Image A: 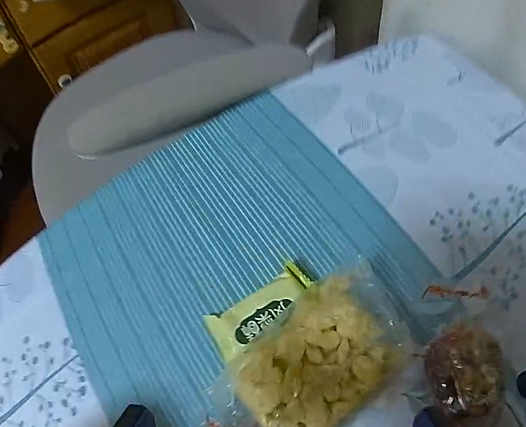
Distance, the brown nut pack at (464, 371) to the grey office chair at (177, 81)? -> 31.4 centimeters
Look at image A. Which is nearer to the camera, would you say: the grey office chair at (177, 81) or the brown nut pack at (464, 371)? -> The brown nut pack
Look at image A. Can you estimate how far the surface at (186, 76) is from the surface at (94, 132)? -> 9.4 centimeters
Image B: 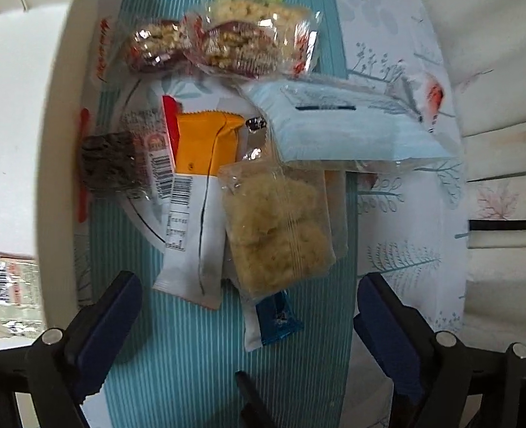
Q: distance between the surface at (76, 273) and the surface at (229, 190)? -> 13.2 centimeters
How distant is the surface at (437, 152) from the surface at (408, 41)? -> 26.3 centimeters
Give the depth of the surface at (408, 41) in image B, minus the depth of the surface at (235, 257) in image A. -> 8.5 centimeters
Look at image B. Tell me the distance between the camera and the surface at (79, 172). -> 19.5 centimeters
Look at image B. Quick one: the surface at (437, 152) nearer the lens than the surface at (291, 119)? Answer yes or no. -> No
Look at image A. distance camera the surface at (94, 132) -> 31.2 centimeters
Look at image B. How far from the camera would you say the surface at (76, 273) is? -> 19.0 centimeters
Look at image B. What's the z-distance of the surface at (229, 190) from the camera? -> 18.8 centimeters
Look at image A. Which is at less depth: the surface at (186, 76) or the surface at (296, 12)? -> The surface at (186, 76)
